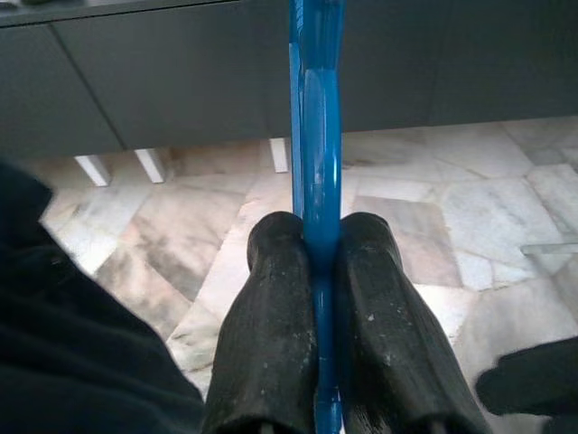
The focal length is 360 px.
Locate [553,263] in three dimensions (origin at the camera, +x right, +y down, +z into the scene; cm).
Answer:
(61.1, 10.6, 83.1)

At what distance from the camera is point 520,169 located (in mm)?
1005

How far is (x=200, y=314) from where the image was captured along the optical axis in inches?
33.59

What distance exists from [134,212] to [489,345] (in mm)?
962

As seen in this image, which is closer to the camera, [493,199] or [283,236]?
[283,236]

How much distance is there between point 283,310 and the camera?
6.1 centimetres

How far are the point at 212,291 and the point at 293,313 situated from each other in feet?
2.82

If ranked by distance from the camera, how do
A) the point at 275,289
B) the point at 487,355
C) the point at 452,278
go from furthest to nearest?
the point at 452,278
the point at 487,355
the point at 275,289

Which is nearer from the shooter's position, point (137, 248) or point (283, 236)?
point (283, 236)

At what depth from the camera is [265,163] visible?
1.13 m

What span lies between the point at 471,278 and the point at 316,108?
2.877 ft

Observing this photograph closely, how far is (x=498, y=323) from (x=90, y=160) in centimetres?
113.3

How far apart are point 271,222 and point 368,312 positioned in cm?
3.5

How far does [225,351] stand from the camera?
6.0cm

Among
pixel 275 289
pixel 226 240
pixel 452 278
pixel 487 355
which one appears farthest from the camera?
pixel 226 240

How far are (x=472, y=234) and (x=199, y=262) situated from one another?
0.69 meters

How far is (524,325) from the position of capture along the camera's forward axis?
75.2 centimetres

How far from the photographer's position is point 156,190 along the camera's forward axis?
3.643ft

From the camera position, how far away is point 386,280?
2.63 inches

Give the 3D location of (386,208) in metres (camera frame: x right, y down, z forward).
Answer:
(0.265, -0.025, 0.979)

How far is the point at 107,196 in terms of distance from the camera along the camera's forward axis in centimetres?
111.7

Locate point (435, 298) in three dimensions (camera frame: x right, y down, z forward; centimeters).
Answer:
(33.0, 18.1, 81.0)

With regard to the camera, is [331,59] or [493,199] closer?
[331,59]
